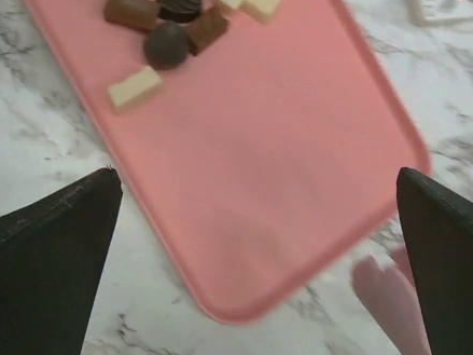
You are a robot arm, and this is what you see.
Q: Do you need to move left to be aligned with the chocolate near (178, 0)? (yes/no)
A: Yes
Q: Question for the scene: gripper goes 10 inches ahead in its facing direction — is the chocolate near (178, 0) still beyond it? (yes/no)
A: No
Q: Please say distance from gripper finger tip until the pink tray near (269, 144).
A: 8.1 inches
